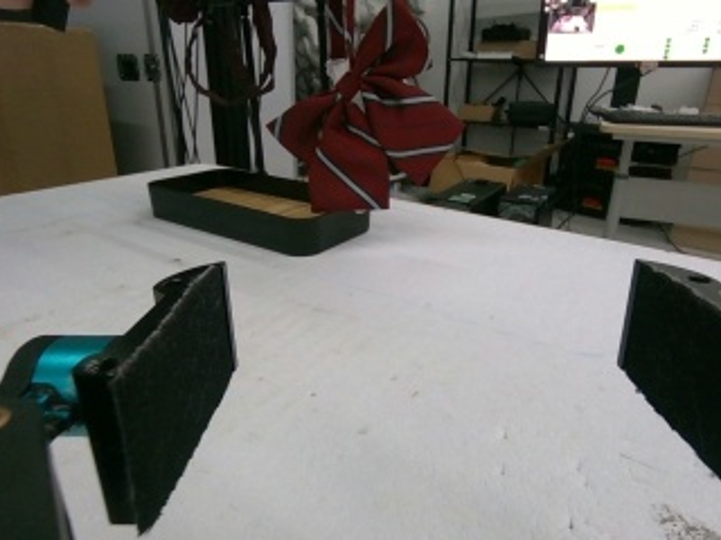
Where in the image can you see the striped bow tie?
[368,120]

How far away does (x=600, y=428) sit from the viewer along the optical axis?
19.6cm

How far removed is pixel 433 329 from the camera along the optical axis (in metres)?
0.27

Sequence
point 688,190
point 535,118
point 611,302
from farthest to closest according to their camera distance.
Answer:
point 535,118 → point 688,190 → point 611,302

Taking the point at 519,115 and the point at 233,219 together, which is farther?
the point at 519,115

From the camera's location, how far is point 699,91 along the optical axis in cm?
245.1

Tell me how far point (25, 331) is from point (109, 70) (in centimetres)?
227.7

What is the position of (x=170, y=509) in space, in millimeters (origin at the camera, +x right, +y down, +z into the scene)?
(-62, 79, 162)

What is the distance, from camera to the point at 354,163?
0.36 m

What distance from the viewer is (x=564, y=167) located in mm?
2721

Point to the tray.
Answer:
(260, 208)

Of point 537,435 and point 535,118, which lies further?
point 535,118

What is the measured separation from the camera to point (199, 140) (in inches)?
61.53

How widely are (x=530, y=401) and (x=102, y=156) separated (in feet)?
6.79

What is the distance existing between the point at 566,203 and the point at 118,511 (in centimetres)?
299.0

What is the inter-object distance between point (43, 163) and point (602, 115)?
1.85 m

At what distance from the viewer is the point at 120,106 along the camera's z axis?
2194 mm

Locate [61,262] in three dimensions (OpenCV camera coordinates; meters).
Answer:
(-0.214, -0.006, 0.357)

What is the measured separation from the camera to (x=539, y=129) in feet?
9.77
